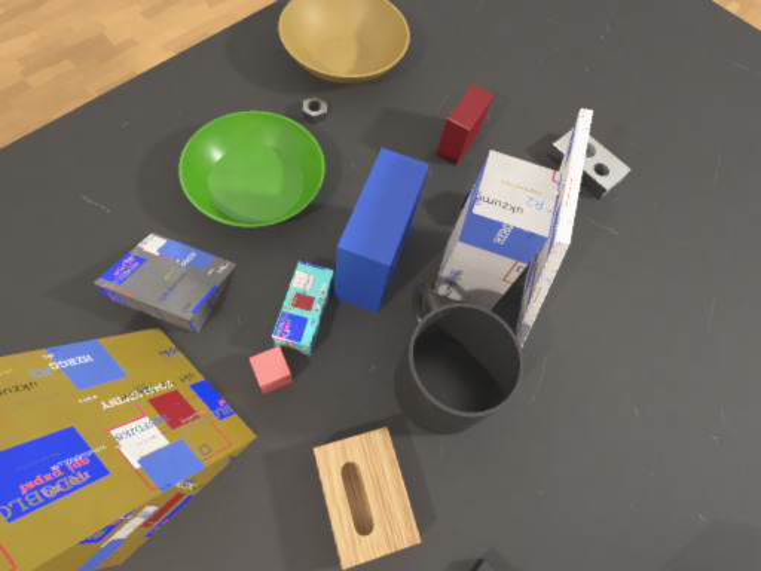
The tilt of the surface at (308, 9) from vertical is 35°.
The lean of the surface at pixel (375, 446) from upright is 90°.
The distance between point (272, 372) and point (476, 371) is 189 millimeters.
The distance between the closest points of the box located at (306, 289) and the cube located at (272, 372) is 7 millimeters.
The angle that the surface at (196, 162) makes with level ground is 53°.
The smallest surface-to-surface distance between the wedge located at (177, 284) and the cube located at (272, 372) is 61 millimeters.
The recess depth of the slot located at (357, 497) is 18 millimeters.
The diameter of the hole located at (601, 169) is 19 millimeters.
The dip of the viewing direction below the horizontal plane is 64°.
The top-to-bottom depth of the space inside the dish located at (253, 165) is 28 millimeters.
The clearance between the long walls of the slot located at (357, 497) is 16 millimeters.
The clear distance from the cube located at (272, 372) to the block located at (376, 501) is 65 millimeters.
